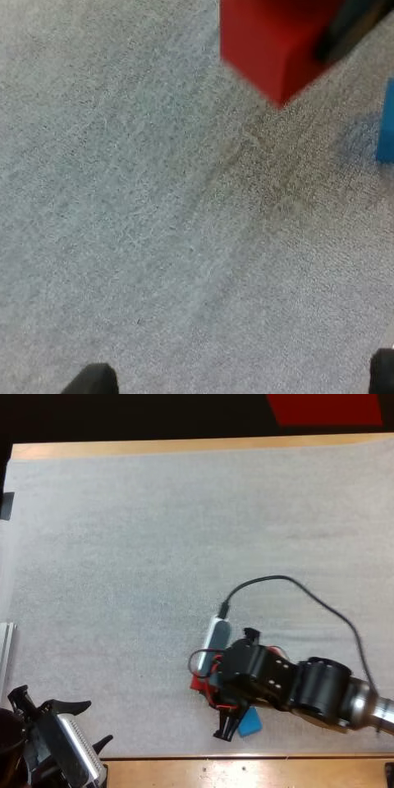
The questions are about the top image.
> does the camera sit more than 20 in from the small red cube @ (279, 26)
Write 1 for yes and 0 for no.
0
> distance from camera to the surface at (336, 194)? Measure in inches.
About 16.1 in
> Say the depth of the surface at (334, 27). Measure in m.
About 0.234 m
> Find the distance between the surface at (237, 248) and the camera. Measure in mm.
About 406 mm
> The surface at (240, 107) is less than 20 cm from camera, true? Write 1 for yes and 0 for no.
0
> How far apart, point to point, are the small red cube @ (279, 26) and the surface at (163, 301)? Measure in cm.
About 21.8 cm
